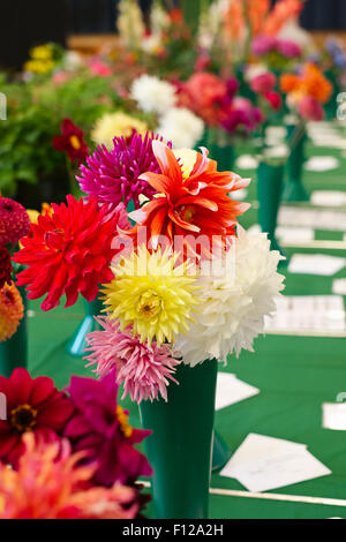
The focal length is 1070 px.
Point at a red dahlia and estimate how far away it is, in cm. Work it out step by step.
Position in the image: (68, 251)
Endpoints: (35, 298), (104, 205)
Size in pixels = √((104 − 35)² + (298 − 205)²) = 116 px
True size ≈ 13.1 cm
Distance from the camera = focal length × true size / size in pixels = 1070 × 13.1 / 116 = 120.8 cm
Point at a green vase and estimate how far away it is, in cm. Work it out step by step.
Position in the image: (182, 443)
Endpoints: (174, 518), (189, 367)
Size in pixels = √((189 − 174)² + (518 − 367)²) = 152 px
True size ≈ 19.1 cm
Distance from the camera = focal length × true size / size in pixels = 1070 × 19.1 / 152 = 134.5 cm
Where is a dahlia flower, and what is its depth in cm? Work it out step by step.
Position in the image: (233, 301)
Endpoints: (193, 366), (269, 241)
Size in pixels = √((269 − 193)² + (366 − 241)²) = 146 px
True size ≈ 17.3 cm
Distance from the camera = focal length × true size / size in pixels = 1070 × 17.3 / 146 = 126.8 cm
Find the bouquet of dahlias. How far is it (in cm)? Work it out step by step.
Position in the image: (155, 263)
Endpoints: (81, 168), (228, 353)
Size in pixels = √((228 − 81)² + (353 − 168)²) = 236 px
True size ≈ 27.6 cm
Distance from the camera = focal length × true size / size in pixels = 1070 × 27.6 / 236 = 125.1 cm
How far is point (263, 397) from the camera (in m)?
1.90
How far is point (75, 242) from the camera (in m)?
1.21
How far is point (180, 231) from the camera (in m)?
1.24
